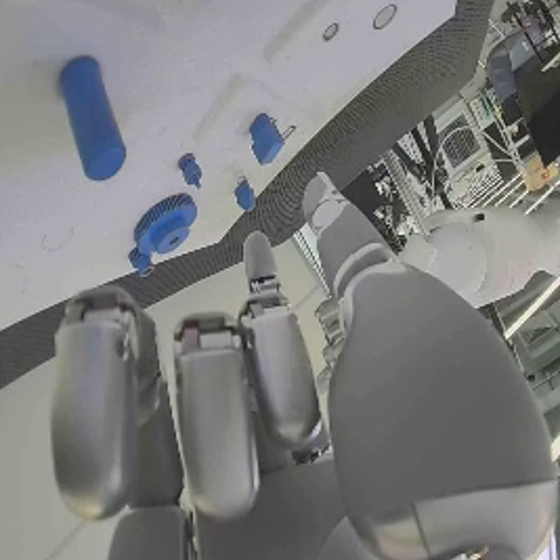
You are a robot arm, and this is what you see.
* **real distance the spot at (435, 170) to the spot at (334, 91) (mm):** 579
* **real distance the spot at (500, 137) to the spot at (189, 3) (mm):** 4726
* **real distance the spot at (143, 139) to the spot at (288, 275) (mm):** 1220
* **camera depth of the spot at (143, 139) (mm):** 161
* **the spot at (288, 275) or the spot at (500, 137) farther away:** spot at (500, 137)
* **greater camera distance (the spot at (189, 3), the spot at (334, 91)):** spot at (334, 91)
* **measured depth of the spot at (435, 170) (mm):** 675
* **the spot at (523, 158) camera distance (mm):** 2956
